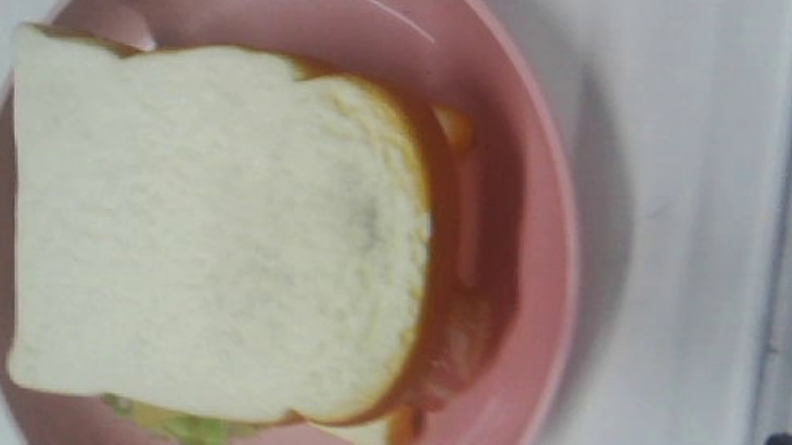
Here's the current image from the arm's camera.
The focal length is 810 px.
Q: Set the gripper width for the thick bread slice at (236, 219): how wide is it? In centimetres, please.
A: 12.6 cm
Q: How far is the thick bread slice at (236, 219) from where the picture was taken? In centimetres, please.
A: 21.7 cm
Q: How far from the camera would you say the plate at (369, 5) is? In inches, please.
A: 9.7 in
